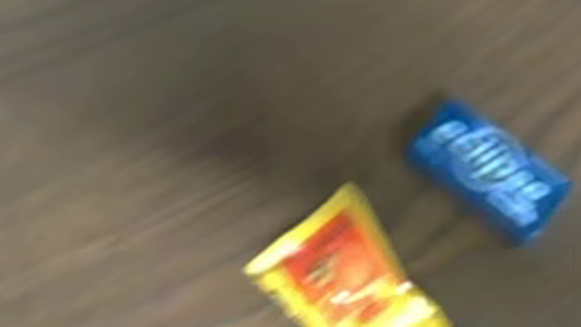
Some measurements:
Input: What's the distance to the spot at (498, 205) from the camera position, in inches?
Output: ~14.0in.
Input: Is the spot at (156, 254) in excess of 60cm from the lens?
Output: Nope.
